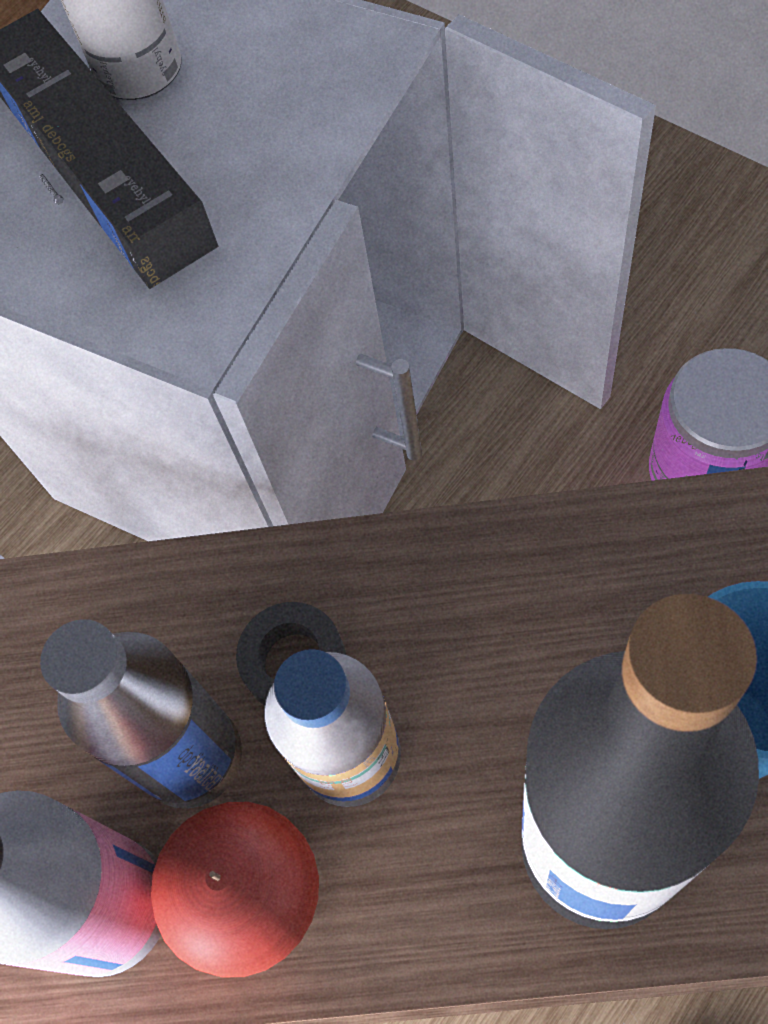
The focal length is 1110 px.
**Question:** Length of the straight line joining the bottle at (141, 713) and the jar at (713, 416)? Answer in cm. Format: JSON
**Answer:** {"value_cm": 47}

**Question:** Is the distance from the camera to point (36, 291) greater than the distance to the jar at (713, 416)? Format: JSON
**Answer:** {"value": false}

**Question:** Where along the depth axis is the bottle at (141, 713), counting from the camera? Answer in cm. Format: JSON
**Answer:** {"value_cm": 45}

